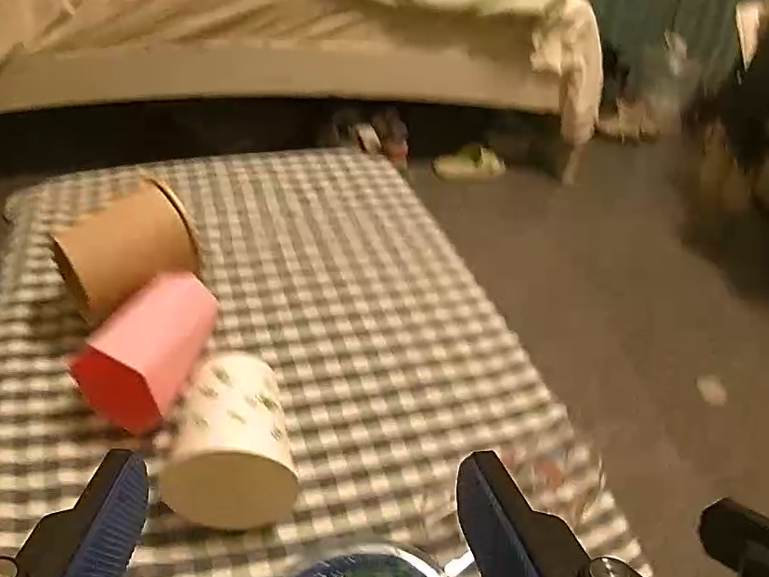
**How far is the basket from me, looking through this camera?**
Basket not visible.

**I'm curious how long the white printed cup is.**
Approx. 99 millimeters.

**Find a brown paper cup. Give the pixel, then the depth in mm.**
(128, 247), 367 millimeters

**Locate the checkered table and estimate the distance from the camera (mm).**
(351, 273), 464 millimeters

**Find a pink cup and give the pixel.**
(148, 349)

